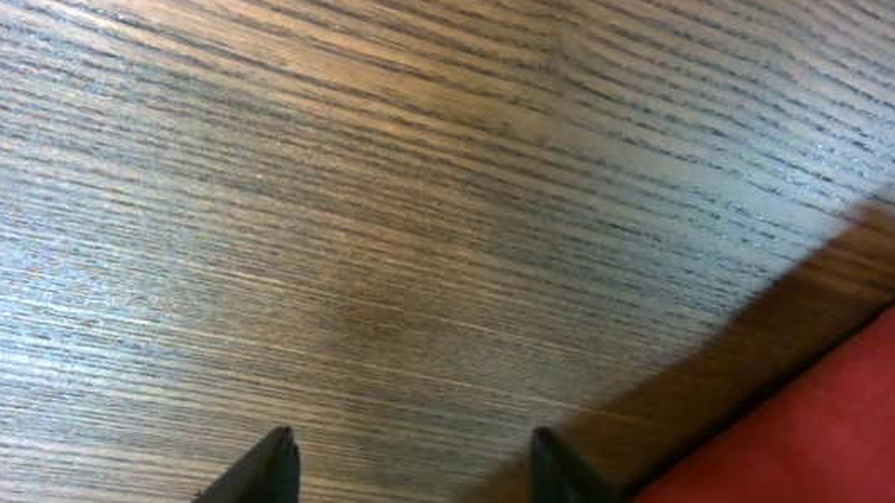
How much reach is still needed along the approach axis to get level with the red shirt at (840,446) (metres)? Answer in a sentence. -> The approach depth from the fingertips to the red shirt at (840,446) is about 0.019 m.
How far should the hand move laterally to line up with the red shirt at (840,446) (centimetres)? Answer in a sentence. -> The left-right offset of the red shirt at (840,446) with respect to the end effector is 9.3 cm right.
